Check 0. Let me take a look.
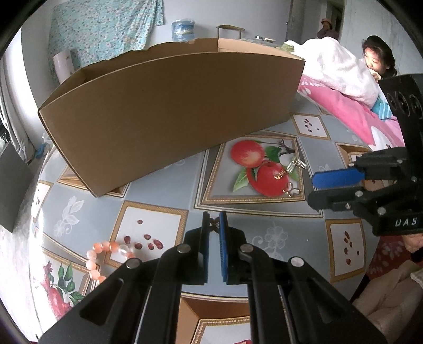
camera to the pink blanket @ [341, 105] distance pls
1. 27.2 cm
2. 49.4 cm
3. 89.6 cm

1. 27.2 cm

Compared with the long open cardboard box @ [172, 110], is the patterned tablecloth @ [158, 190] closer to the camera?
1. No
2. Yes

1. No

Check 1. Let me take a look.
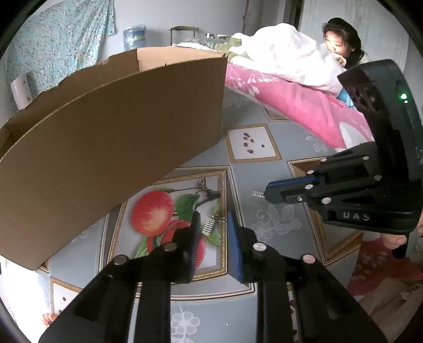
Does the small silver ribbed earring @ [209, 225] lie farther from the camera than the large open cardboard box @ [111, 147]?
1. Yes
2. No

1. Yes

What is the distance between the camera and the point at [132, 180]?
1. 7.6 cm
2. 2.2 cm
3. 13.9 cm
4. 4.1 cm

3. 13.9 cm

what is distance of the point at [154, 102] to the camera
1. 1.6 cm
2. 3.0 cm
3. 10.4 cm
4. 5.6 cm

3. 10.4 cm

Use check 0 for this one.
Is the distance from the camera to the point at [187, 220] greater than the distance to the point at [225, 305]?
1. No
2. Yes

2. Yes

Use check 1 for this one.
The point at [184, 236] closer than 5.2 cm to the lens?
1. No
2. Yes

1. No

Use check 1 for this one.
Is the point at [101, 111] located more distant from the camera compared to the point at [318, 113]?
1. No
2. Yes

1. No

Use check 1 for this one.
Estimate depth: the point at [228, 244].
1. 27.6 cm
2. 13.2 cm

2. 13.2 cm

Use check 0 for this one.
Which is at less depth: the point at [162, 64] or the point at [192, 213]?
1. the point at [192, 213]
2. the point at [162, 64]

2. the point at [162, 64]

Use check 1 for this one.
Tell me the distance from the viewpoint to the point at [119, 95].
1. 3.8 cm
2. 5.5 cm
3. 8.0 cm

3. 8.0 cm

